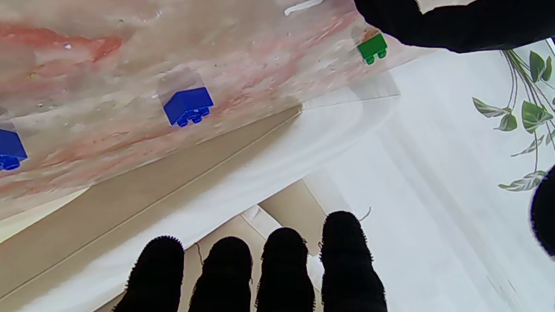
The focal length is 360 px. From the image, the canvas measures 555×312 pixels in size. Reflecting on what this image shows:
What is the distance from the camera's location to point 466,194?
754 mm

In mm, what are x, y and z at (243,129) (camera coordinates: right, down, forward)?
(-55, -43, 603)

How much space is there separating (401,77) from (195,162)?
1.603 feet

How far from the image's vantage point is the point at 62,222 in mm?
477

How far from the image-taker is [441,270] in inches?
26.36

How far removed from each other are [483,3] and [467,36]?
0.021 metres

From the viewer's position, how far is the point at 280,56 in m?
0.355

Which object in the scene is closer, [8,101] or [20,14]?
[20,14]

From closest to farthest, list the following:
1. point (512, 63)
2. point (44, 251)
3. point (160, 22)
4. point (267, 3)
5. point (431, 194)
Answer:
point (160, 22), point (267, 3), point (44, 251), point (431, 194), point (512, 63)

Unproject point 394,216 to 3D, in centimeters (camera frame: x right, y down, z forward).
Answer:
(21.7, 11.2, 66.8)

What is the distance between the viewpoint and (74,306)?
0.452 metres

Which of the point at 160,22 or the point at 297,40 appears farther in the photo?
the point at 297,40

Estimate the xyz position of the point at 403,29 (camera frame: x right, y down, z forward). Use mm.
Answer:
(86, -86, 247)

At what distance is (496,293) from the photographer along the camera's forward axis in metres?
0.702

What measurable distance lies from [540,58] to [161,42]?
3.744 feet

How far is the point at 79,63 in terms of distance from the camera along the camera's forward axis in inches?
8.07

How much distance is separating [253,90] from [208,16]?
0.210 m

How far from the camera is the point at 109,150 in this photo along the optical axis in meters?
0.393

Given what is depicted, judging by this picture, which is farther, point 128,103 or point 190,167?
point 190,167

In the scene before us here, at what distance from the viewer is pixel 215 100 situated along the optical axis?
15.47 inches

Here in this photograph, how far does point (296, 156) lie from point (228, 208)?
0.498 feet

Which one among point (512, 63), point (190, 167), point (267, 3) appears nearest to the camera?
point (267, 3)

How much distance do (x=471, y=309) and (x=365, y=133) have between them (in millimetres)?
387
